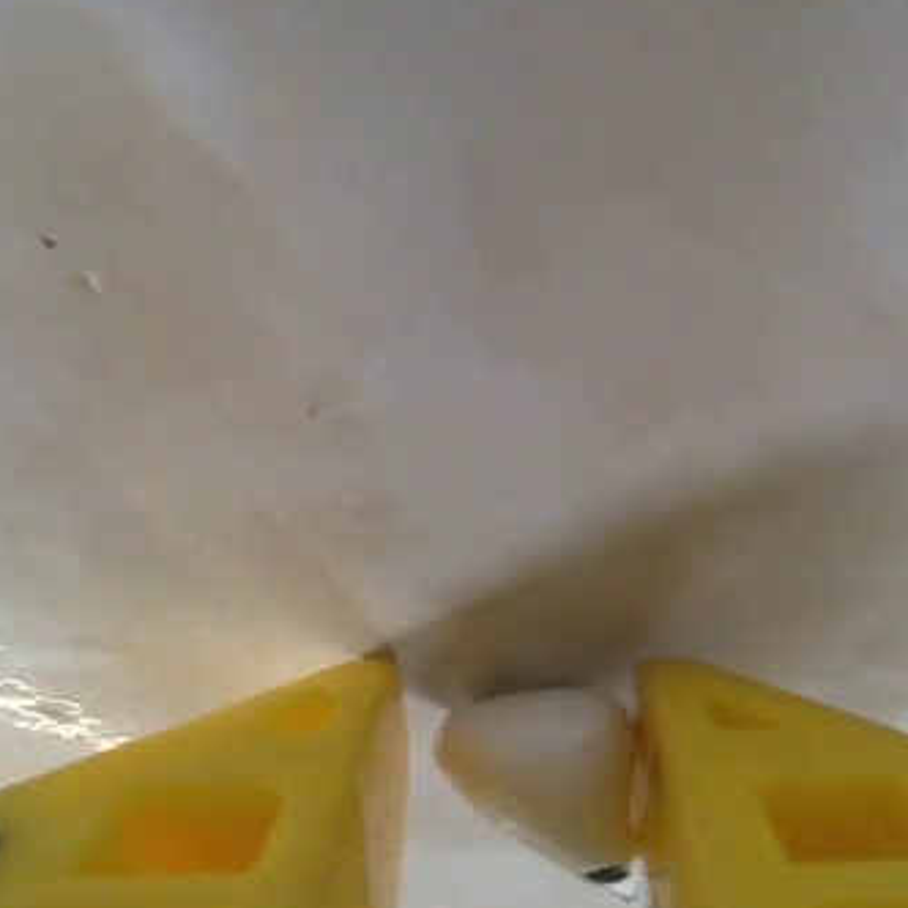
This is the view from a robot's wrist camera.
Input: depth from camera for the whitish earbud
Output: The depth is 3.3 inches.
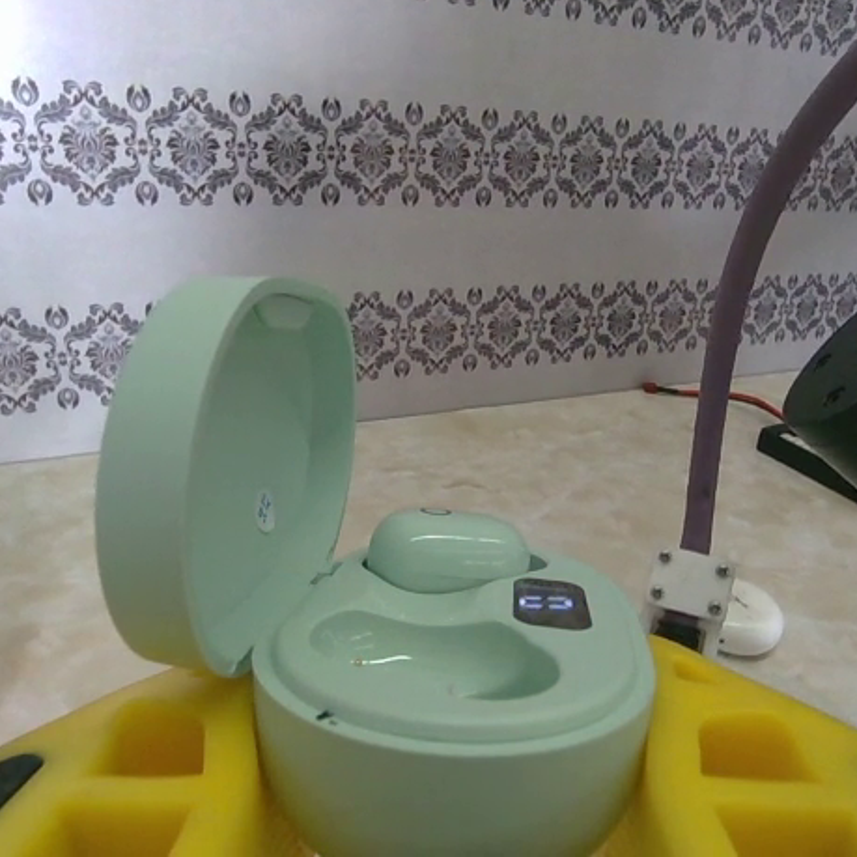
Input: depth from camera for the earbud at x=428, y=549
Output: The depth is 3.6 inches.
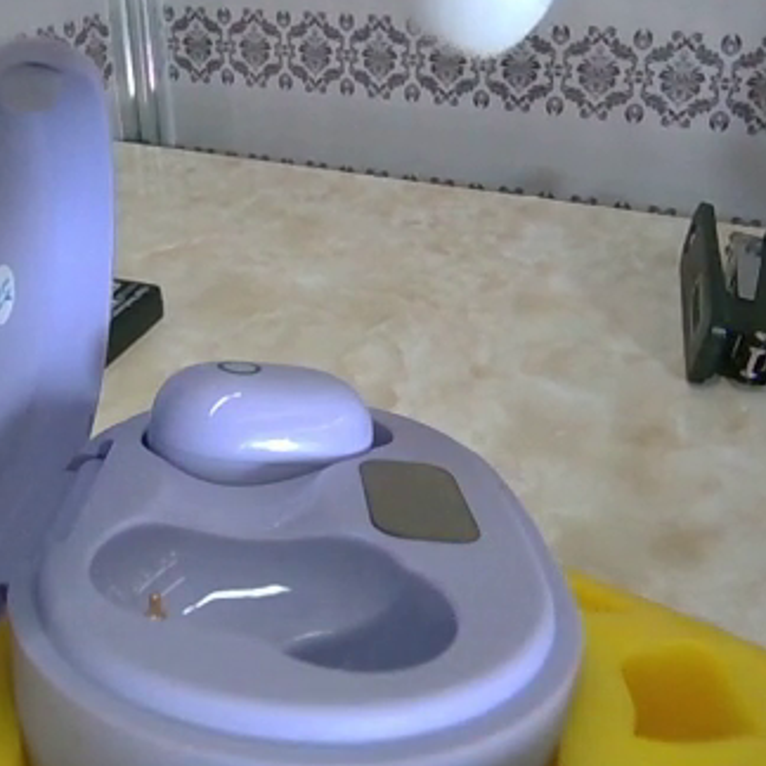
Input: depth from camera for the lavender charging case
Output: The depth is 2.5 inches.
